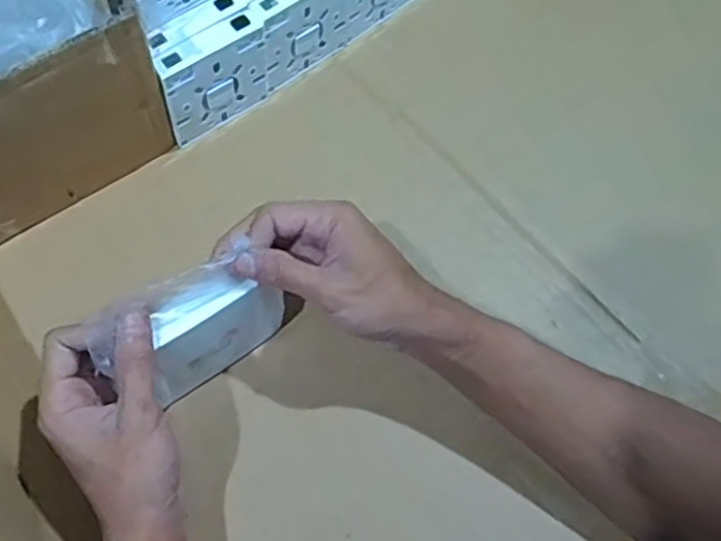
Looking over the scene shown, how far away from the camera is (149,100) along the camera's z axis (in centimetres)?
47.1

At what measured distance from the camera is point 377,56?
0.590m

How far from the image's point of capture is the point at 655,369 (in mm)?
502

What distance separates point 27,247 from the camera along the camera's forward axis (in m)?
0.494

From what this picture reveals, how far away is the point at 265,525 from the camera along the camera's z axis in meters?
0.444

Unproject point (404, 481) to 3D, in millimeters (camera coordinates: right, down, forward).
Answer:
(30, 143, 464)

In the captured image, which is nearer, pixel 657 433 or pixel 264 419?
pixel 657 433

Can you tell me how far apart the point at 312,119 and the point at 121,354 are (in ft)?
0.867

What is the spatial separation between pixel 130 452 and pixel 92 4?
26.5 cm

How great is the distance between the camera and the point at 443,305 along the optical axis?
407 mm

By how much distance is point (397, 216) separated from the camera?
1.765 feet

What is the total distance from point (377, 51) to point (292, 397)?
1.017 feet

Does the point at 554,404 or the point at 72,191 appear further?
the point at 72,191

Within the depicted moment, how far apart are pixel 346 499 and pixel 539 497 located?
0.126 metres

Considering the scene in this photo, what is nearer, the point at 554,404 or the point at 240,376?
the point at 554,404

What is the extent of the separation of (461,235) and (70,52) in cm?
30.9

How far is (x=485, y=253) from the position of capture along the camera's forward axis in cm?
53.7

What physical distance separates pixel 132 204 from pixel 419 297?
251 mm

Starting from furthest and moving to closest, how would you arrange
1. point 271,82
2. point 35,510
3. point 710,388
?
point 271,82 > point 710,388 > point 35,510

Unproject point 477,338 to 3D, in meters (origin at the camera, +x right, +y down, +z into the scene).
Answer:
(0.068, 0.040, 0.404)

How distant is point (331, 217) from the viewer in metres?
0.400

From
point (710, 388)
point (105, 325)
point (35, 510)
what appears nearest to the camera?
point (105, 325)

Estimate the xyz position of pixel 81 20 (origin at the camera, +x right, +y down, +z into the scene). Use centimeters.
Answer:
(-16.7, -15.0, 39.8)
